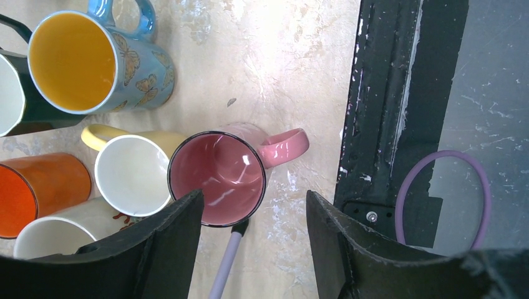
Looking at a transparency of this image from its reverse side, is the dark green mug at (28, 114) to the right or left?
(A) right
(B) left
A
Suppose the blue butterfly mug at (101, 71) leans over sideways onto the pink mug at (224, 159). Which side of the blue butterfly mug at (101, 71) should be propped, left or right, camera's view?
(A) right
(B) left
A
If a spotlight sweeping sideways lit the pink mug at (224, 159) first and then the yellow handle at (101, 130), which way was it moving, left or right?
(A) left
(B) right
A
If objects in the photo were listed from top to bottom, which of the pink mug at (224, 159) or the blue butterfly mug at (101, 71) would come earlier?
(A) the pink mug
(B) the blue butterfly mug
B
